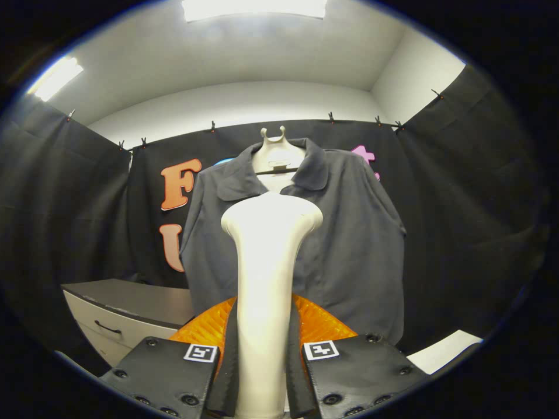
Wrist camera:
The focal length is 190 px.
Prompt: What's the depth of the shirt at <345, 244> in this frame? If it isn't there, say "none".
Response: 0.340 m

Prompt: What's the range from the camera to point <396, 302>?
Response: 0.276 m

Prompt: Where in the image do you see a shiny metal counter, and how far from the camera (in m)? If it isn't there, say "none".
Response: none

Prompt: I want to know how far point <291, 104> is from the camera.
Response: 1.699 m

